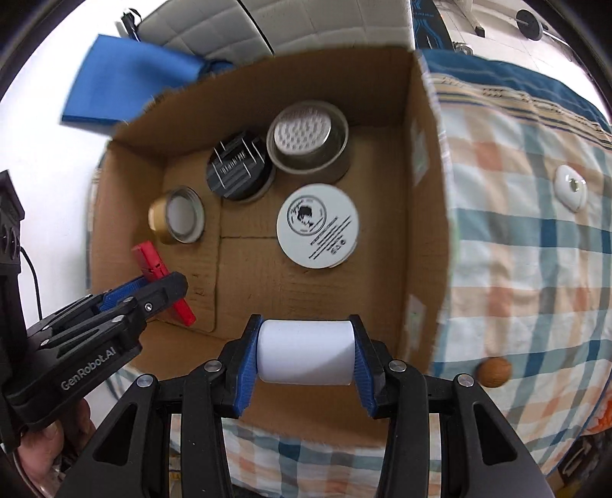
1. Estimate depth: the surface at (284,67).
approx. 13.2cm
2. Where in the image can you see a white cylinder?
(305,352)
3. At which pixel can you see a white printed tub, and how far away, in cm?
(317,226), 18.4cm
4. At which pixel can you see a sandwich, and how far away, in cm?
sandwich not found
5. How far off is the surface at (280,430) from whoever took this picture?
approx. 11.7cm
